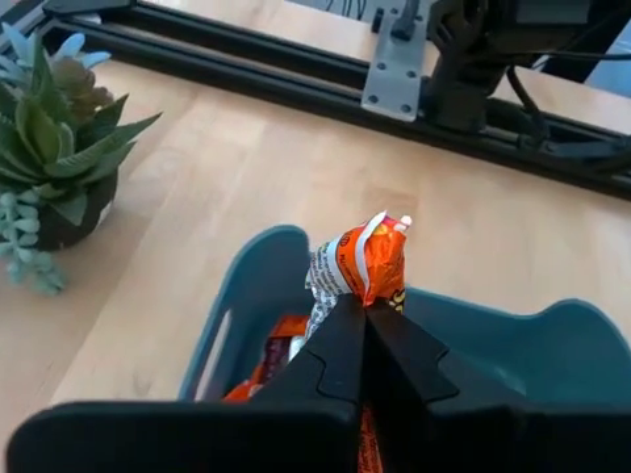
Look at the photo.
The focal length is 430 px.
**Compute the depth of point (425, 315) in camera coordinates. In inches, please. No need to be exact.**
Around 10 inches.

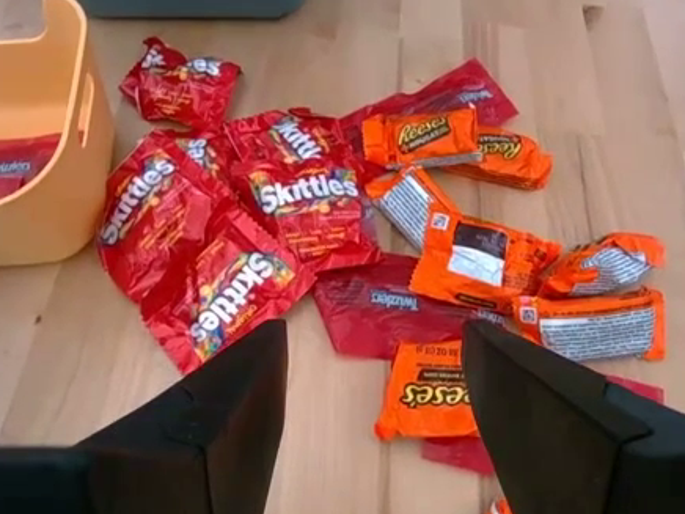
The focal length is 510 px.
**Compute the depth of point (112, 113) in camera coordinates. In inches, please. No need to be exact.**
Around 13 inches.

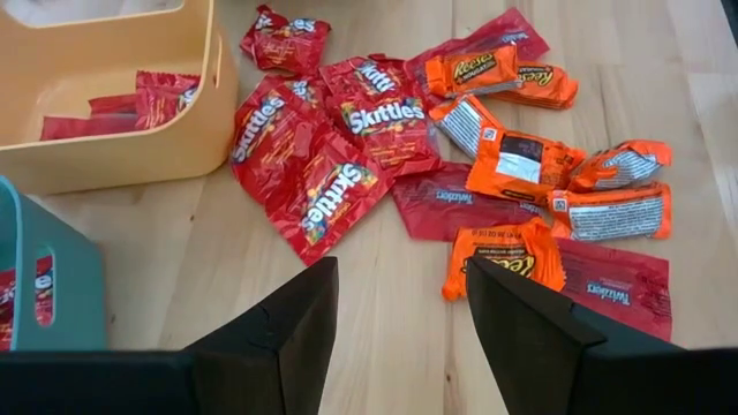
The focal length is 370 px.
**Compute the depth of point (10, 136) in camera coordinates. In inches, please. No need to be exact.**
Around 12 inches.

